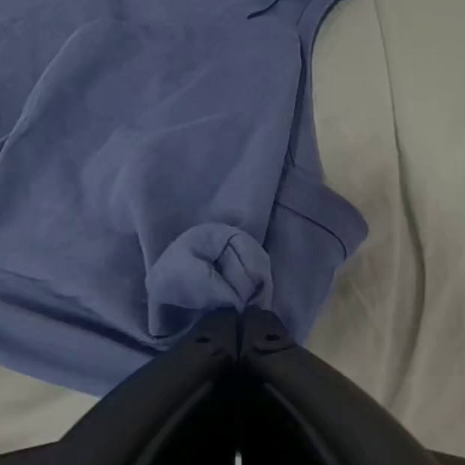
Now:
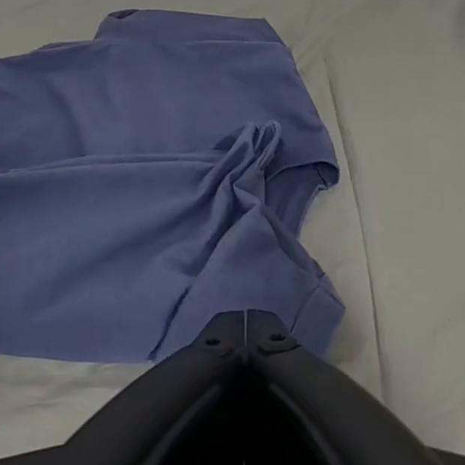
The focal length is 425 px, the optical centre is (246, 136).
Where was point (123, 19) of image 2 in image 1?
out of view
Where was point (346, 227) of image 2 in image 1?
[367, 37]
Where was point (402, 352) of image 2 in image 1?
[422, 148]
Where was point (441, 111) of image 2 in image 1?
out of view
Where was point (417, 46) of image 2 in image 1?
out of view
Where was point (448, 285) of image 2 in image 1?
out of view
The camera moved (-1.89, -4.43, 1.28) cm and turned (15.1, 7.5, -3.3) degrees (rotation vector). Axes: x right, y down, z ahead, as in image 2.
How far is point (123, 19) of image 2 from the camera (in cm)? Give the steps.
Match in image 1: out of view, so can't triangulate
Depth by eye ≈ 41.2 cm
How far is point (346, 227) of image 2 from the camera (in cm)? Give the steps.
Match in image 1: (367, 37)
Lens distortion: too large to triangulate
Depth by eye ≈ 24.8 cm
